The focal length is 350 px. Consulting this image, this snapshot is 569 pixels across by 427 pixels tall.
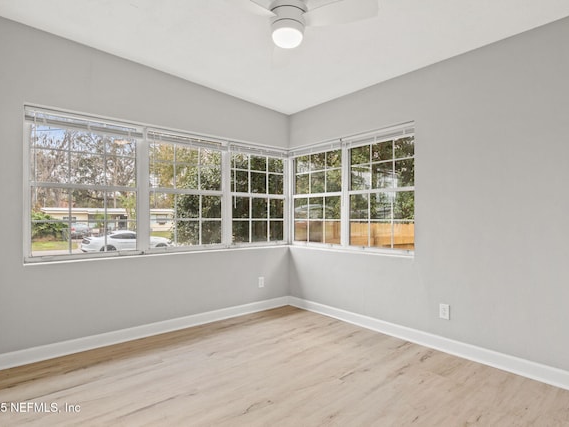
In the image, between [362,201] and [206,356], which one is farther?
[362,201]

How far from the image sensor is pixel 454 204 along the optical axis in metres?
3.07

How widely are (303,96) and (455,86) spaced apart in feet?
5.47

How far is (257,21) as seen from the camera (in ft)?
8.70

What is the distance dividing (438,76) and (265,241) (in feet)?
9.04

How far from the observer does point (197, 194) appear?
13.1ft

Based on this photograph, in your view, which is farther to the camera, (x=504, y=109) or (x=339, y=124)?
(x=339, y=124)

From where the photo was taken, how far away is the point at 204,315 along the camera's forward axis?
12.8ft

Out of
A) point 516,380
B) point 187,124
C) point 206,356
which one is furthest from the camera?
point 187,124

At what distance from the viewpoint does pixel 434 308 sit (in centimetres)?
319

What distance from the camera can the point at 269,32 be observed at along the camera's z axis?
282cm

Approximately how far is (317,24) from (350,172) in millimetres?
2121

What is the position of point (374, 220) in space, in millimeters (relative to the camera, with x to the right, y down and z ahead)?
(998, 78, 3865)

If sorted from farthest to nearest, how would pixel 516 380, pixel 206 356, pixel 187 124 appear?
pixel 187 124 > pixel 206 356 > pixel 516 380

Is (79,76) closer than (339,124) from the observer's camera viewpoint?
Yes

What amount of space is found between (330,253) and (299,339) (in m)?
1.17

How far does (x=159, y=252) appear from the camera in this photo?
3.69m

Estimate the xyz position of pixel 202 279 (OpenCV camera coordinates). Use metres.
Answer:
(-0.91, 0.73, 3.92)

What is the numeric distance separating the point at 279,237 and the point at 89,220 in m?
2.36

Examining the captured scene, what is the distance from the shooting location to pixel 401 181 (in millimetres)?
3583

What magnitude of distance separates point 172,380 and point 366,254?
88.4 inches

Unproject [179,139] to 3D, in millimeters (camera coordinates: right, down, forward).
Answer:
(-1149, -811, 3865)

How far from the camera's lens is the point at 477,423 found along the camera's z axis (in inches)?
80.6
